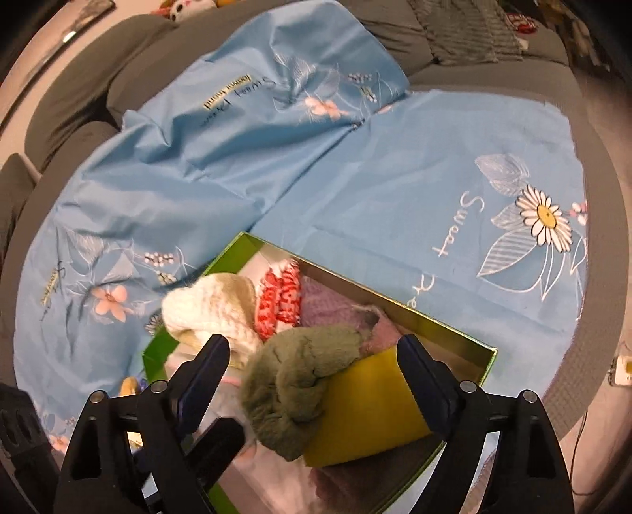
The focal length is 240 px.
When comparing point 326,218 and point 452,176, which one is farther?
point 326,218

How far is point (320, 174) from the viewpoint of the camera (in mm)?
400

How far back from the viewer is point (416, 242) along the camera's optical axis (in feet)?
0.75

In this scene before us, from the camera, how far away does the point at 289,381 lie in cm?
12.4

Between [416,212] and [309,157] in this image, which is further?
[309,157]

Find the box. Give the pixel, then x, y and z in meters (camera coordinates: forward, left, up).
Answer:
[488,356], at (0.102, -0.095, -0.047)

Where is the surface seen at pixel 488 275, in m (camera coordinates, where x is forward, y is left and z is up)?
(0.169, -0.148, -0.005)

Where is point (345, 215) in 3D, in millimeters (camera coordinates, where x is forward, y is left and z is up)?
(304, -40, 70)

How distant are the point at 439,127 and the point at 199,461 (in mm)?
467

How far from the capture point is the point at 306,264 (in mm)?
200

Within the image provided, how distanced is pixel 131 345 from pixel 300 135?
52.7 centimetres

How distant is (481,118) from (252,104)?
0.39 metres

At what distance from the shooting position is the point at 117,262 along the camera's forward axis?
1.018ft

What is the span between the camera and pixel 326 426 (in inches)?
4.94

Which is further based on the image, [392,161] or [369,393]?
[392,161]

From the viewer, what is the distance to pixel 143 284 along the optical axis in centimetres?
33.9

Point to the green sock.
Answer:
(296, 376)

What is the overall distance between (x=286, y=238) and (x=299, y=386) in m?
0.24

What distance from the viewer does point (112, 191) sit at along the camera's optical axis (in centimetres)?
28.1
